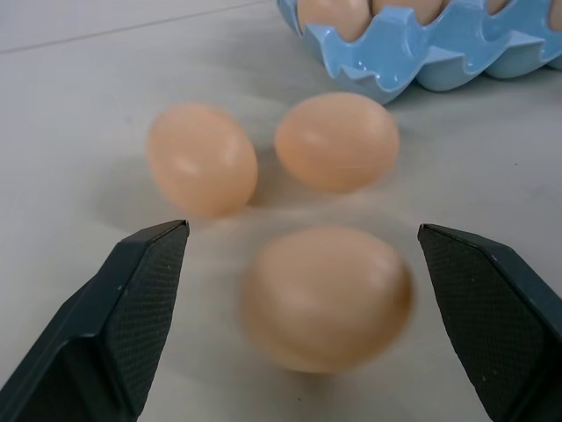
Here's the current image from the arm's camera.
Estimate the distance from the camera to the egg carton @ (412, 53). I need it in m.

0.192 meters

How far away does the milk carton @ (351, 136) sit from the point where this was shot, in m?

no milk carton in this image

